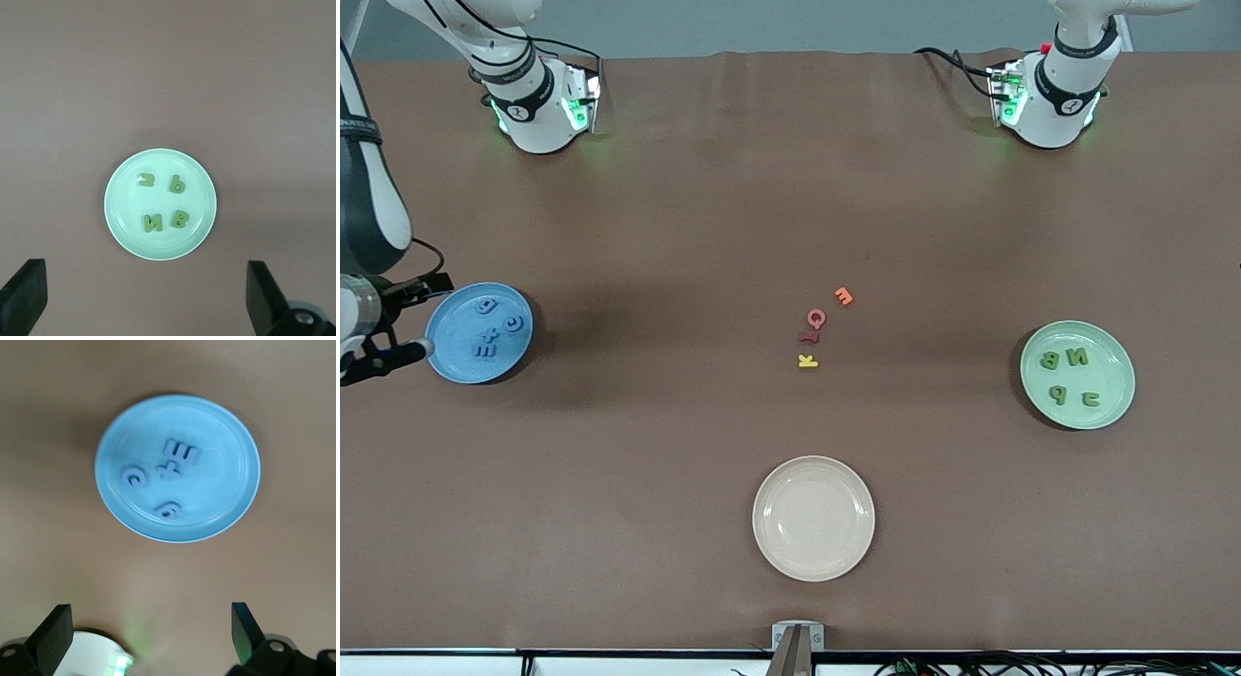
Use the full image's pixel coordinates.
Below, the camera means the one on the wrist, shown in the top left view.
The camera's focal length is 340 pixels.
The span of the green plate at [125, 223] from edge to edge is 202 millimetres.
